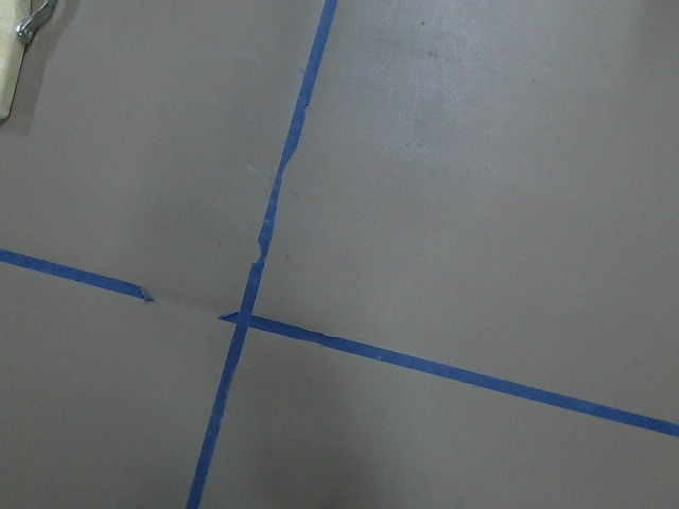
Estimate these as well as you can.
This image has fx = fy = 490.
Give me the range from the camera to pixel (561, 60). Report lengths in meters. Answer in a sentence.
Pixel (561, 60) is at a depth of 0.397 meters.

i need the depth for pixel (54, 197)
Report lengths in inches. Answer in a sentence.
From the lens, pixel (54, 197) is about 15.4 inches away.

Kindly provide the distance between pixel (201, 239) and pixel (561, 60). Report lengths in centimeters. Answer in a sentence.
The distance from pixel (201, 239) to pixel (561, 60) is 32.4 centimeters.

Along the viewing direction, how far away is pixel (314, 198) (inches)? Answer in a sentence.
The distance between the lens and pixel (314, 198) is 15.4 inches.

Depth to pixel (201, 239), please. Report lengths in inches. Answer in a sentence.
The camera sees pixel (201, 239) at a depth of 15.4 inches.

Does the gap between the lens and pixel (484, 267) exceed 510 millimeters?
no

